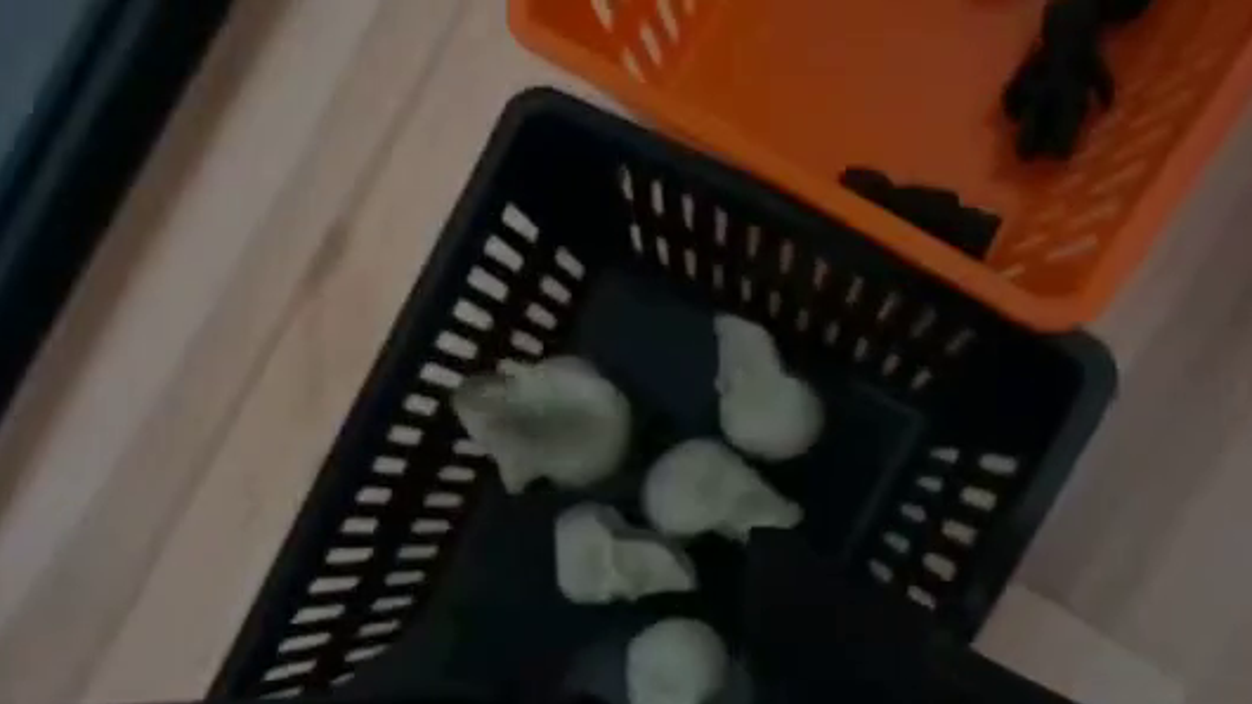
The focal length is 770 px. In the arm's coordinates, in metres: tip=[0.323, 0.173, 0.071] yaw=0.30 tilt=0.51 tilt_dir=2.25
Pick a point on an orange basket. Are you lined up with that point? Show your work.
Orange basket: at (811, 86)
Going straight down, the gripper lands at: (730, 550)
Offset right in the picture ≈ 0.021 m
Offset up in the picture ≈ 0.109 m
Picture right, in the arm's axes = (cos(yaw), sin(yaw)) = (cos(0.30), sin(0.30)) = (0.955, 0.296)
Picture up, in the arm's axes = (-sin(yaw), cos(yaw)) = (-0.296, 0.955)
Move = offset right · picture right + offset up · picture up = 0.021 · (0.955, 0.296) + 0.109 · (-0.296, 0.955) = (-0.012, 0.110) m
New position = tip + move = (0.323, 0.173) + (-0.012, 0.110) = (0.311, 0.283) m
Distance to move = √((-0.012)² + 0.110²) = 0.111 m
Lined up (within 0.02 m)? 0.111 ≥ 0.02, so no
